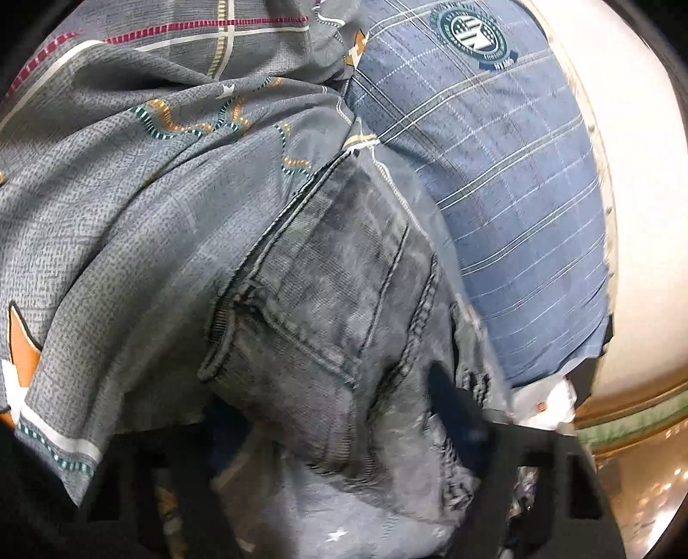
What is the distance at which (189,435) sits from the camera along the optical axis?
82mm

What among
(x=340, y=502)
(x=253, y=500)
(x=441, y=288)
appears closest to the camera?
(x=253, y=500)

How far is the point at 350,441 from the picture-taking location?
0.354ft

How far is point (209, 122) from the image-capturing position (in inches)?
4.20

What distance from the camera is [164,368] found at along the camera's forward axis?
8.4 cm

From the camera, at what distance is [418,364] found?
5.98 inches

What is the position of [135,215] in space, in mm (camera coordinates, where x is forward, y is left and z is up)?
(73, 77, 29)

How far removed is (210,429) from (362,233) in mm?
125

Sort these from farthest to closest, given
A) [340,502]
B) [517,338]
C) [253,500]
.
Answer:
1. [517,338]
2. [340,502]
3. [253,500]

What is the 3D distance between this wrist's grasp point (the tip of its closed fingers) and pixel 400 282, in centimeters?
6.0

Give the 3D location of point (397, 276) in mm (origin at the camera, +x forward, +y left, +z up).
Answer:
(155, -32, 10)

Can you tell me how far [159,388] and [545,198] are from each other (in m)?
0.583

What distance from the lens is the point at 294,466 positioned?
105mm

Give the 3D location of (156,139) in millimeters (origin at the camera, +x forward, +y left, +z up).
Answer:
(81, 83, 68)

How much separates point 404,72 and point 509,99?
0.185 meters

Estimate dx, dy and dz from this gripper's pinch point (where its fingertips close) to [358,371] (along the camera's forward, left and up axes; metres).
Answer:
(-0.010, -0.008, -0.002)

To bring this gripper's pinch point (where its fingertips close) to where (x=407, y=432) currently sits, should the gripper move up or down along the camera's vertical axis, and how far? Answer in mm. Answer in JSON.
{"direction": "down", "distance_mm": 50}

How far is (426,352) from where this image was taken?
0.519 feet

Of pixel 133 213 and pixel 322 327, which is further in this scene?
pixel 322 327

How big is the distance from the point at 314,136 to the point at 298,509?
0.826 ft

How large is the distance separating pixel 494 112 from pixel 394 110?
0.557ft

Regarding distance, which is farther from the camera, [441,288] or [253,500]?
[441,288]

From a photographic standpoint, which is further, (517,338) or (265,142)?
(517,338)

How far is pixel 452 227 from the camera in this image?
1.422 feet

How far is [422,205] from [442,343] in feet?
0.805

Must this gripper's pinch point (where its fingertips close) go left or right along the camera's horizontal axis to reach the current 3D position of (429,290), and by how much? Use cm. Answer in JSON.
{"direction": "right", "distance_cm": 5.9}

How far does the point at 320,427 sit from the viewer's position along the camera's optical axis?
101 millimetres
